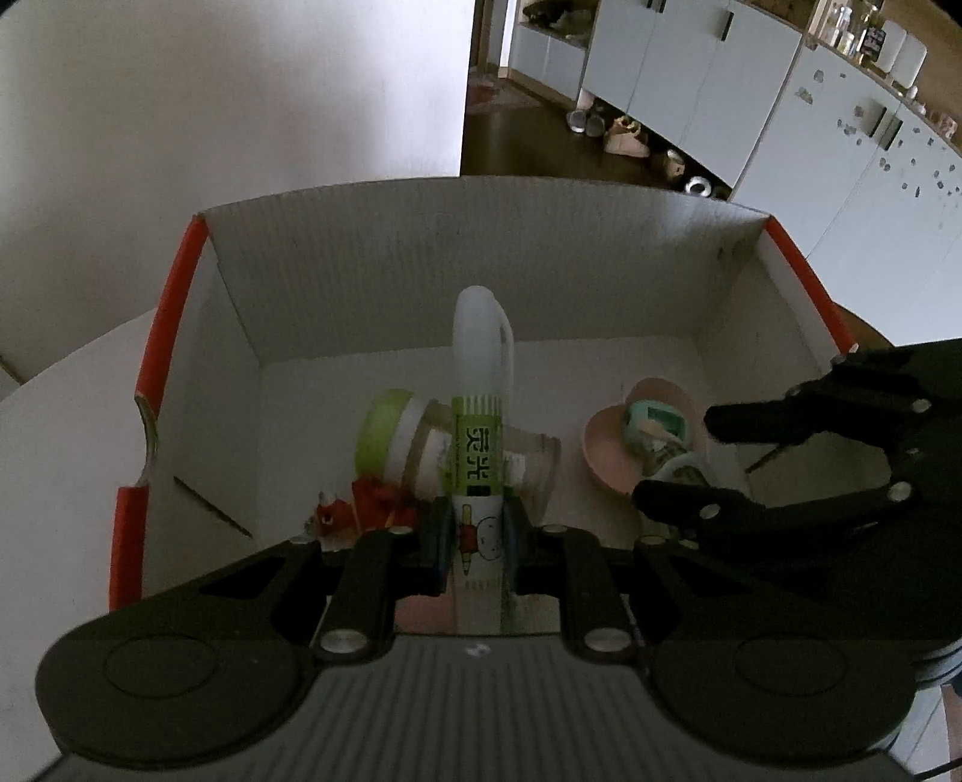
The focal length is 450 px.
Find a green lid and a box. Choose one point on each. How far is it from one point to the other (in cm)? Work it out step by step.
Green lid: pixel (376, 435), depth ≈ 17.2 cm
Box: pixel (299, 305), depth ≈ 19.8 cm
Offset in the image plane ≈ 7.4 cm
Depth offset = 19.8 − 17.2 = 2.6 cm
Straight-line distance = √(offset in the image plane² + depth offset²) = √(7.4² + 2.6²) = 7.8 cm
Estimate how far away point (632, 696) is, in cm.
4.5
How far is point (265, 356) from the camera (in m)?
0.224
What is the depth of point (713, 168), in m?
1.523
